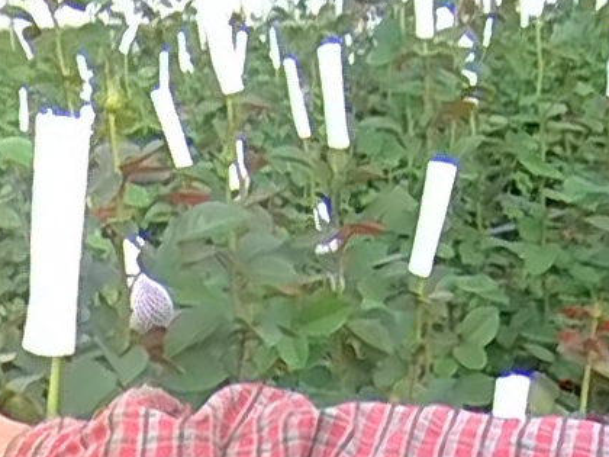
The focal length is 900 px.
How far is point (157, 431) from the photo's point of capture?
11.75 inches

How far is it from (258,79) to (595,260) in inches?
59.84

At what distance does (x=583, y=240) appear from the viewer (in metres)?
1.207

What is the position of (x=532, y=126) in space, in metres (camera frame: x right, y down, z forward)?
(0.327, -0.145, 1.298)

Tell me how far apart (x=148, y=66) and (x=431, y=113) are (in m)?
1.652

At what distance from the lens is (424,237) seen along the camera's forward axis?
76.1 cm

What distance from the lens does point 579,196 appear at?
1.214m

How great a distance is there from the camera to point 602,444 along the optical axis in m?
0.289

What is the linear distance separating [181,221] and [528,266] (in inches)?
31.03

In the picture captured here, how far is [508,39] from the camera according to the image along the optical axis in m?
2.817

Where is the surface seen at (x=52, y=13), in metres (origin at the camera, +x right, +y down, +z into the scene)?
(-0.282, -0.241, 1.007)

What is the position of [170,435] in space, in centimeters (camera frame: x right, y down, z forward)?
(-4.4, 6.8, 29.7)

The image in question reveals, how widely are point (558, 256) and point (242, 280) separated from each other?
655mm

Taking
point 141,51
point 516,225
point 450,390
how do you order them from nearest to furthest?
point 450,390 → point 516,225 → point 141,51

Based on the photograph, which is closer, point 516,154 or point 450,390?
point 450,390

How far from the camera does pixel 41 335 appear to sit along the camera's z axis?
15.04 inches

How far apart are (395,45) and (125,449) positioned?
91.9cm

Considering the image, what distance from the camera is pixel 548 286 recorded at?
1241 mm

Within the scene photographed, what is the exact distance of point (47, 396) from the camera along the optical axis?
387mm

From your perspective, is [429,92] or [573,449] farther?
[429,92]

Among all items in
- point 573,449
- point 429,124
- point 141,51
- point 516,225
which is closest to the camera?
point 573,449

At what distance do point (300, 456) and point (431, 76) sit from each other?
2.493 ft

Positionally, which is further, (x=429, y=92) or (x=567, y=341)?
(x=429, y=92)
